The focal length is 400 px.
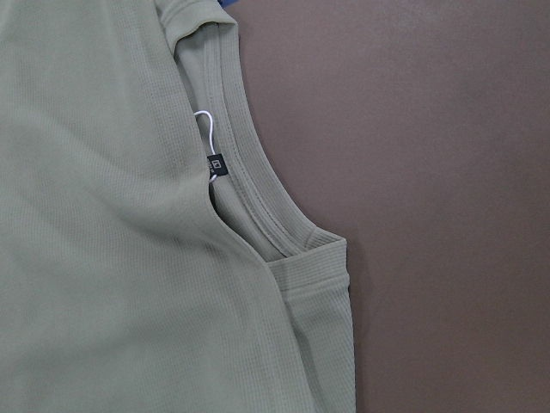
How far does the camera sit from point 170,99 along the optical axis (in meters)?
0.27

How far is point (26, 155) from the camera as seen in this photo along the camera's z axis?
0.29 metres

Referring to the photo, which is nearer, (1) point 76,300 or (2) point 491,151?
(2) point 491,151

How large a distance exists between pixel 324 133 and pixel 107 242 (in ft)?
0.53

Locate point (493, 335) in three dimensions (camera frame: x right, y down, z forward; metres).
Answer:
(0.112, 0.067, 0.203)

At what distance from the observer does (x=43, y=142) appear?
0.956 ft

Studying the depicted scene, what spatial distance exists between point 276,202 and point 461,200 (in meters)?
0.10

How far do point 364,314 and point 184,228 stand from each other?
12.0 centimetres

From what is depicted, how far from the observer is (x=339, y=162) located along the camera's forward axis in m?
0.24

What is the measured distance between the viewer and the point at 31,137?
29.5 centimetres

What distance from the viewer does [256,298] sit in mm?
237

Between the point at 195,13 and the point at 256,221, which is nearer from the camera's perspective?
the point at 256,221

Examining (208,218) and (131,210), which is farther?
(131,210)

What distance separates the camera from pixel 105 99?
0.28 metres

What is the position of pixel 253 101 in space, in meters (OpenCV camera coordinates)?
(-0.015, -0.067, 0.257)

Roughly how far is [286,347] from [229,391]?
0.145ft

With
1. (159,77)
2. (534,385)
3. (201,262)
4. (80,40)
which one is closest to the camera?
(534,385)

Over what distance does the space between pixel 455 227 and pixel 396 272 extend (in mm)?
39

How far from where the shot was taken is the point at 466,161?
0.714 ft

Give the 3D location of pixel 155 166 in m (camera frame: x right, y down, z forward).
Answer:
(-0.081, -0.026, 0.265)

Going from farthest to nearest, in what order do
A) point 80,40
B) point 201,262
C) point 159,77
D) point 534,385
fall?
1. point 80,40
2. point 159,77
3. point 201,262
4. point 534,385

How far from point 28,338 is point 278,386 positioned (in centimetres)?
17.9

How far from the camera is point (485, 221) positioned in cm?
21.1
